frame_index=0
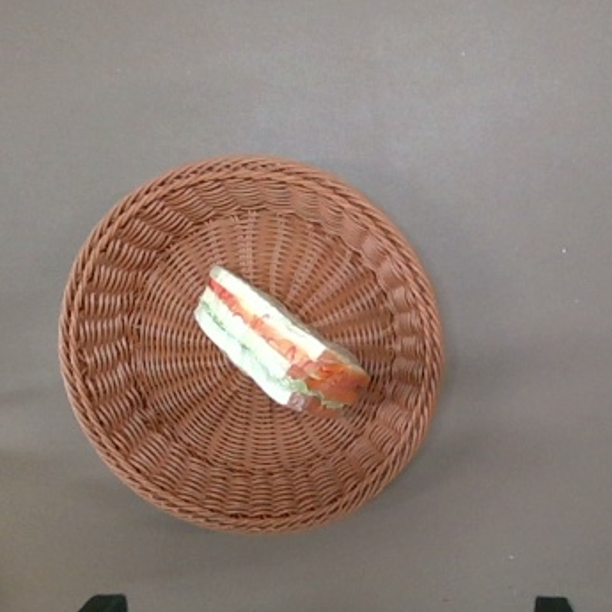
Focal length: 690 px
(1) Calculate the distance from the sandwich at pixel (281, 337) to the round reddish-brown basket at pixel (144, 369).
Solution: 15.7 centimetres
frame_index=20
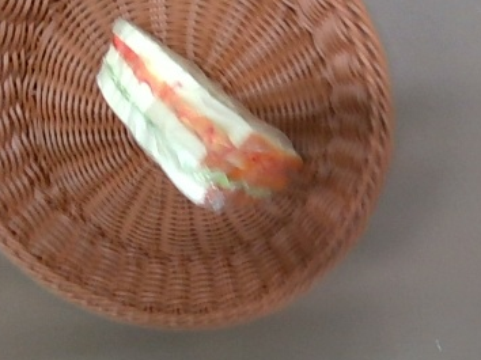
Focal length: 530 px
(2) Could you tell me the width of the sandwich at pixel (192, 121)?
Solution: 5.6 centimetres
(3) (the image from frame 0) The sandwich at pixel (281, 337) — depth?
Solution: 48.3 centimetres
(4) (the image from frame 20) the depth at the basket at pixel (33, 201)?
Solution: 38.6 centimetres
